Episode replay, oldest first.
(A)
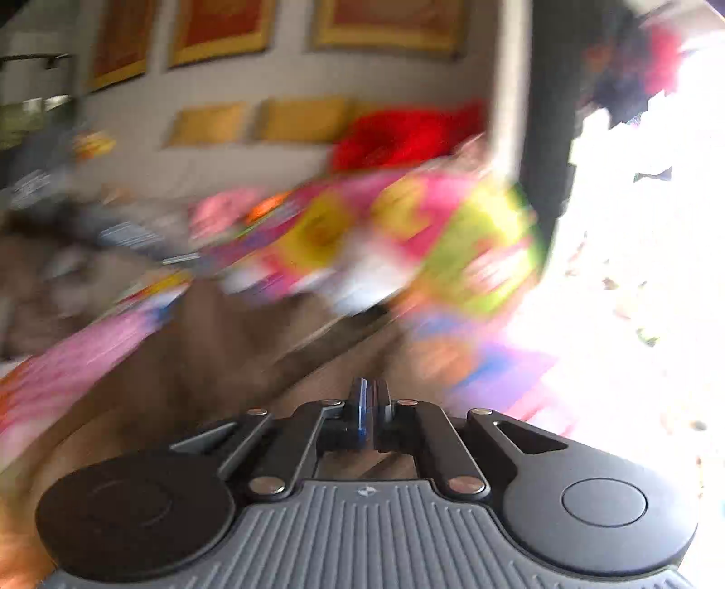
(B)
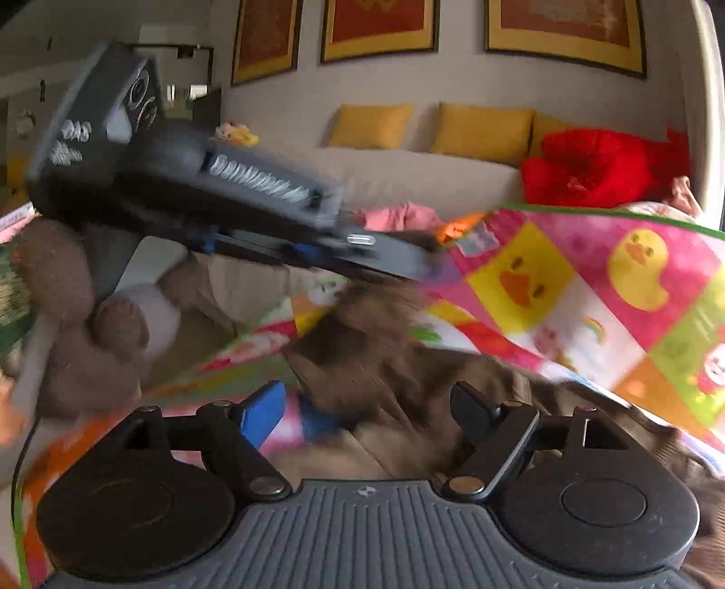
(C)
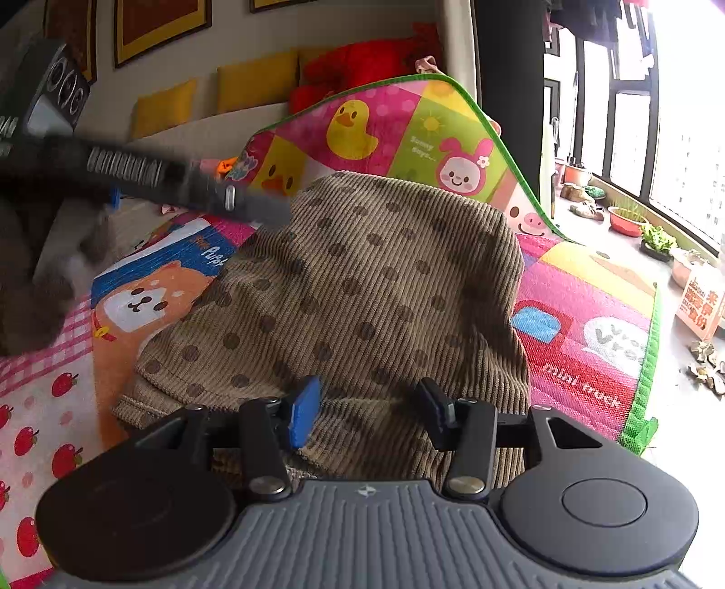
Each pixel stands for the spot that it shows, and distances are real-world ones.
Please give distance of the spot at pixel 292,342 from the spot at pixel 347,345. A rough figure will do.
2 cm or so.
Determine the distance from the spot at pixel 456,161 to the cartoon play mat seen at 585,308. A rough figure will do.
Roughly 39 cm in a straight line.
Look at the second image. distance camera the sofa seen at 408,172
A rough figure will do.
I'd say 124 cm.
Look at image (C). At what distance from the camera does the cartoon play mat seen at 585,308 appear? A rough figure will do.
Roughly 24 cm from the viewpoint.
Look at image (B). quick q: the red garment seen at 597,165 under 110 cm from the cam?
Yes.
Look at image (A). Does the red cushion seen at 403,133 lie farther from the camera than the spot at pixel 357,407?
Yes.
